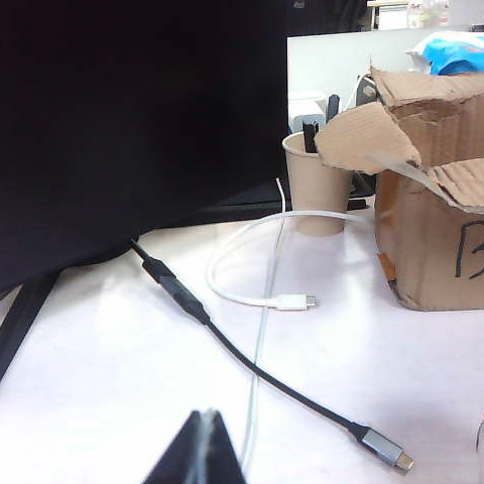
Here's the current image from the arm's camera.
Q1. In this image, is the paper box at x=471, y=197 less than 0.4 m from the tips of the fingers?
A1. yes

Q2. Give the distance from the end effector fingertips to the paper cup at x=319, y=187. Answer in a sentence.
A2. I estimate 0.374 m.

